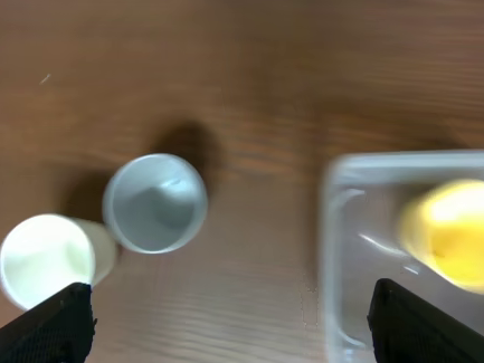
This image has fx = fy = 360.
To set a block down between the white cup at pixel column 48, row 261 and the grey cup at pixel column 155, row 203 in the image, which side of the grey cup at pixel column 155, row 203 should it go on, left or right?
Left
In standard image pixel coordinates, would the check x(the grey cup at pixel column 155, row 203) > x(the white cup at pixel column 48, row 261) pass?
Yes
